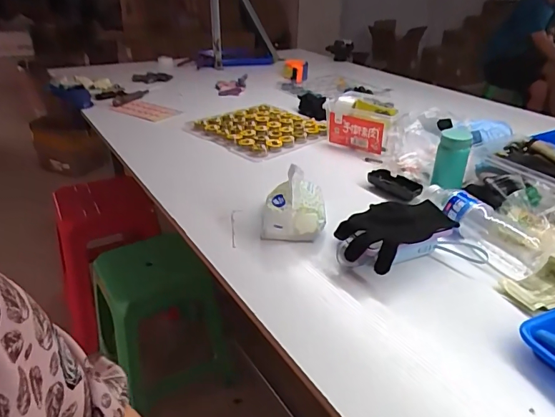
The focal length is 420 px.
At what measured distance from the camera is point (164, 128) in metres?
1.16

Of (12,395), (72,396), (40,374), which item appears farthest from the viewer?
(72,396)

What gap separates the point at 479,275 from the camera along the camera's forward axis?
0.61 m

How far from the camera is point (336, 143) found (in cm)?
107.5

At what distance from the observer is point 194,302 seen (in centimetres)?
112.0

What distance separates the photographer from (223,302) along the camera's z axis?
110.6 cm

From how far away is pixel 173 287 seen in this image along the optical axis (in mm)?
1111

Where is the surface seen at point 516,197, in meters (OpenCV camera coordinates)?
(0.382, -0.018, 0.661)

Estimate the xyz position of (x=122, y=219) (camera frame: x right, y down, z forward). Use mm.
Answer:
(-504, 36, 1397)

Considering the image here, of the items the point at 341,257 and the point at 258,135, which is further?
the point at 258,135

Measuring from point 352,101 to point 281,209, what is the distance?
0.50 meters

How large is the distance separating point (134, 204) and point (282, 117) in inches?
22.71

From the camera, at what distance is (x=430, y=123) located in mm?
914

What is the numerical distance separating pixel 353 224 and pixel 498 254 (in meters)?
0.24

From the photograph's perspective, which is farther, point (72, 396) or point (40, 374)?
point (72, 396)

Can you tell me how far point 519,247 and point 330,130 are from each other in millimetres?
555

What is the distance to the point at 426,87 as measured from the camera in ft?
5.62

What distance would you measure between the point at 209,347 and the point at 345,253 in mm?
690

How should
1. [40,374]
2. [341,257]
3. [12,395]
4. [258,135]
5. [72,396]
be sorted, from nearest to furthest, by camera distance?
[12,395] → [40,374] → [72,396] → [341,257] → [258,135]

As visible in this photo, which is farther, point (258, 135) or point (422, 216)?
point (258, 135)

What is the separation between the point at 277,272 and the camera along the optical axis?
63.4cm

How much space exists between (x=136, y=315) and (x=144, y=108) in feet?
1.92

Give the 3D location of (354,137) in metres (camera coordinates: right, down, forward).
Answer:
(0.189, -0.173, 1.031)
